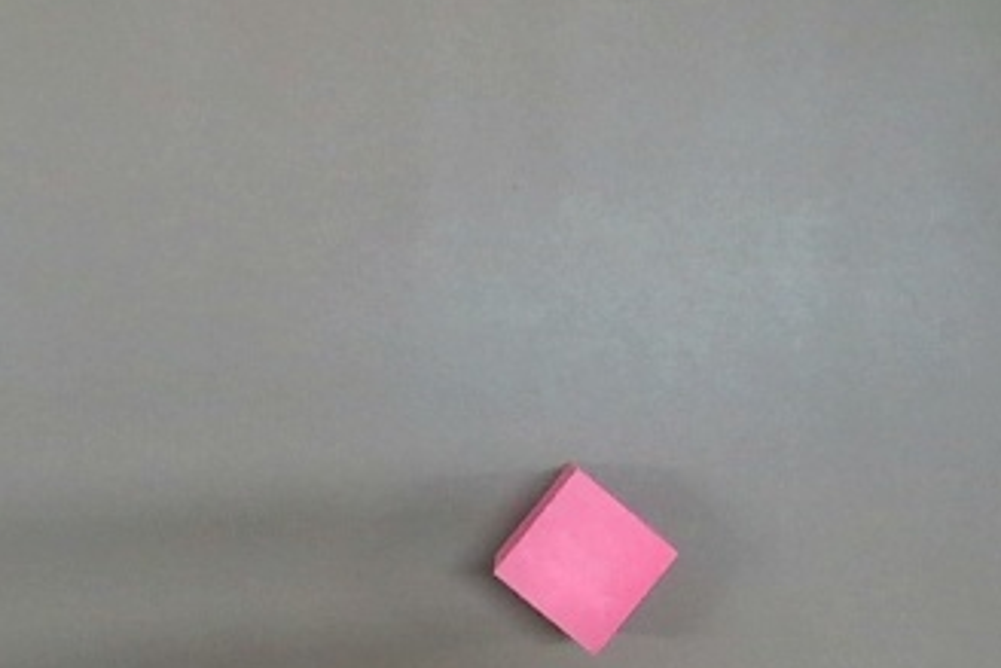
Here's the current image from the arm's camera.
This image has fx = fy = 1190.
1. Before I do anything, I need to know how wide the pale pink block at 587,559 is.
2.4 in.
2. How far away from the viewer does the pale pink block at 587,559 sit?
20.6 in.
